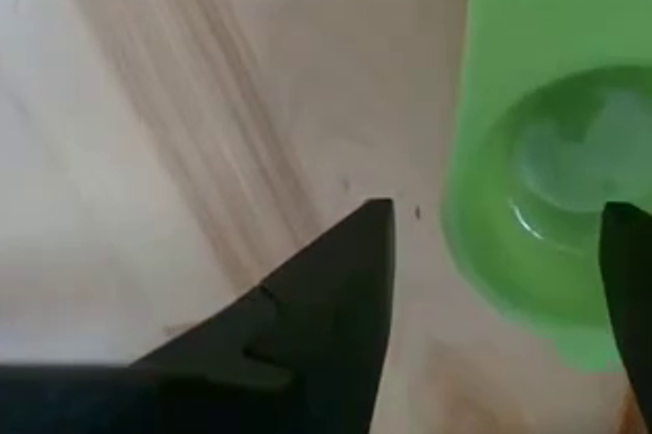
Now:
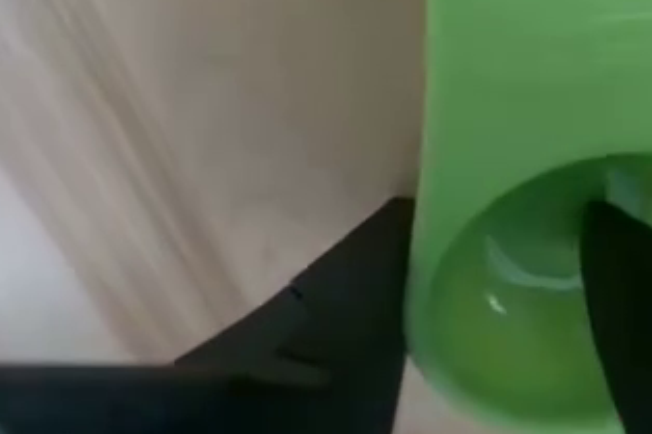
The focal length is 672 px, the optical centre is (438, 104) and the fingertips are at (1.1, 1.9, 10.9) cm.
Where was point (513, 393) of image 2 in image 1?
[534, 297]
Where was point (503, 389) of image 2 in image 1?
[526, 293]
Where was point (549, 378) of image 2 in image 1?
[563, 291]
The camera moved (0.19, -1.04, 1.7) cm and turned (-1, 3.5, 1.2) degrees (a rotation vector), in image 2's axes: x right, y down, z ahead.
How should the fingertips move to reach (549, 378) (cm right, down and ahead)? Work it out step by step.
Match in image 1: (563, 291)
Lens distortion: small
Without the rotation = (563, 291) rotated by (1, -3.5, -1.2) degrees = (524, 275)
Shift in y = 275 - 378 = -103 px
Pixels from centre = 275 - 104 = 171 px
Depth = (focal length · move down - pixels from centre · move ahead) / shift = (672 · (-1.04) - 171 · 1.7) / (-103) = (-698.88 - 290.7) / (-103) = -989.58 / (-103) = 9.6 cm
Right of the camera = (x - centre x) · depth / focal length = (549 - 438) · 9.6 / 672 = 1.6 cm
Down from the camera = (y - centre y) · depth / focal length = (378 - 104) · 9.6 / 672 = 3.9 cm
Offset = (right, down, depth) - fingertips = (1.6, 3.9, 9.6) - (1.1, 1.9, 10.9) = (0.5, 2.0, -1.3) cm
Is that point where the fingertips would close? maybe
